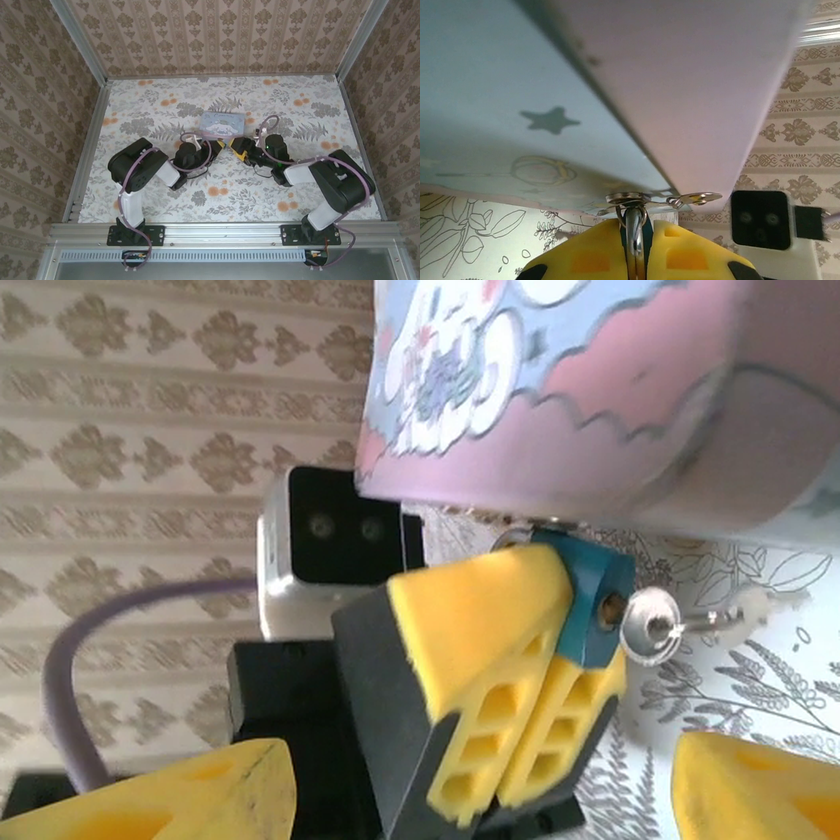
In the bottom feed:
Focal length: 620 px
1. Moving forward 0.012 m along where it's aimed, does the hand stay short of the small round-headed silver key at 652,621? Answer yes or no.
Yes
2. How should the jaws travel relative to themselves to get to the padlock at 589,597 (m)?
right: 0.021, then up: 0.008, then forward: 0.035
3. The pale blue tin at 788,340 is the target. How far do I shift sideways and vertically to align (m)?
right: 0.027, then up: 0.064
